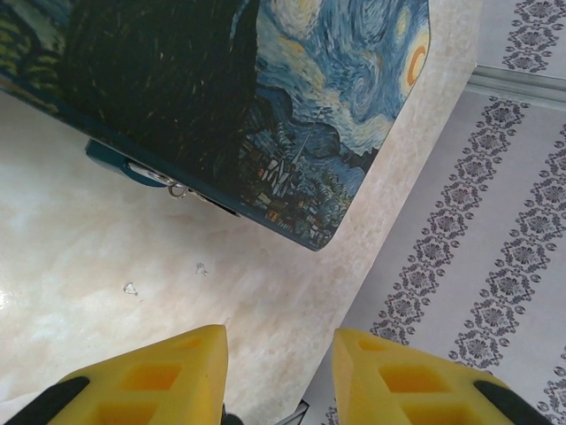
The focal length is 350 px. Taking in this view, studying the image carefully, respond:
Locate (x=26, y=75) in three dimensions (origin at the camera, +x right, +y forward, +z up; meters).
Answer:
(-0.039, 0.053, 0.022)

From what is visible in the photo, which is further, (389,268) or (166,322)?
(389,268)

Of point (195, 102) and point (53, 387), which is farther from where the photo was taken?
point (195, 102)

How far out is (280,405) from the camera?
51.2 centimetres

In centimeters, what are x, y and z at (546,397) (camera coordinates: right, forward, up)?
(41.2, 52.6, -27.8)

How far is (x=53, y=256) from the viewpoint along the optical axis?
147mm

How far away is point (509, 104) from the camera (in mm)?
668

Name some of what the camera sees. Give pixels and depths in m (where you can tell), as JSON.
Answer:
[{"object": "painted tin", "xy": [293, 97], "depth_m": 0.110}, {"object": "padlock", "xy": [122, 163]}, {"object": "pale marbled table", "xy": [79, 266], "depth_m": 0.159}, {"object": "patterned wall", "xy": [494, 229], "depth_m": 0.620}]

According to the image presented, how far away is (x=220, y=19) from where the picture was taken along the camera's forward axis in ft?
0.253

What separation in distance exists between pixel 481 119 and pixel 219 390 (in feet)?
2.515

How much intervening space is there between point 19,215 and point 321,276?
341 mm

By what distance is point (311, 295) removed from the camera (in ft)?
1.401

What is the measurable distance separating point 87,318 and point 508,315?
2.088ft

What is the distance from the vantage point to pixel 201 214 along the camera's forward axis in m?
0.211

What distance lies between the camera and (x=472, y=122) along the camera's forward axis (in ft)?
2.253

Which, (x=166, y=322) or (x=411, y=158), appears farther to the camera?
(x=411, y=158)

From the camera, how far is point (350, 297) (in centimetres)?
58.5

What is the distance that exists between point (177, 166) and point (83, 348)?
0.481ft
